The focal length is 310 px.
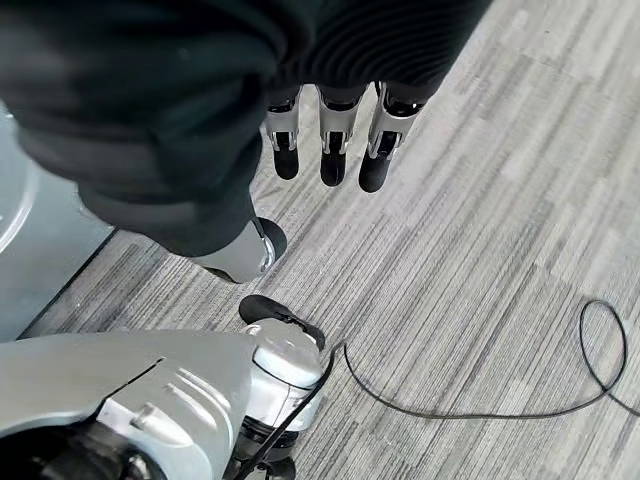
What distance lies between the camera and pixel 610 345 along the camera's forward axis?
2.005 ft

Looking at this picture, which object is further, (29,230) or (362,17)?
(29,230)

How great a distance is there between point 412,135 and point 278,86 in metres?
0.698

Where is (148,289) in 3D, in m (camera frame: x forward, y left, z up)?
(0.635, 0.319, -0.073)

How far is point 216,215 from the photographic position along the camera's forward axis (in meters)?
0.070

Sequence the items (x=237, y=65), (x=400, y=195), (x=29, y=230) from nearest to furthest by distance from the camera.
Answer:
1. (x=237, y=65)
2. (x=29, y=230)
3. (x=400, y=195)

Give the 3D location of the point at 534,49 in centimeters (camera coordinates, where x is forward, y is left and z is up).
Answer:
(72.6, -53.0, 47.3)

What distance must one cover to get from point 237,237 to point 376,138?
11.0cm

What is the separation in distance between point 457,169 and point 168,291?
0.663 m

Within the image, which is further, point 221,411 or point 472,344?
point 472,344

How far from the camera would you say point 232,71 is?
0.051 metres

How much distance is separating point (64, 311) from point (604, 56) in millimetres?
1321

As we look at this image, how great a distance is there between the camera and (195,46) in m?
0.045

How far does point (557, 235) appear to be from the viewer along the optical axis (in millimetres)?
656

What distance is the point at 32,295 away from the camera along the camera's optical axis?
576 mm

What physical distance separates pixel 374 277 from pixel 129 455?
549 mm

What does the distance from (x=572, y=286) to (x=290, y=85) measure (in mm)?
783

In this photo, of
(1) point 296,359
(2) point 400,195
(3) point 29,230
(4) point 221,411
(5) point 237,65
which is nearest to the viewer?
(5) point 237,65

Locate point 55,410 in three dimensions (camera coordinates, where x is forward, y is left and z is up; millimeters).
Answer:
(143, 116, -73)

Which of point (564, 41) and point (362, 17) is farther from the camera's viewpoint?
point (564, 41)

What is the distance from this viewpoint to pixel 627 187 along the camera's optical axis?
2.188ft

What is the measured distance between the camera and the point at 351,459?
1.915ft

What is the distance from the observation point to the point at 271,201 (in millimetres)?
678
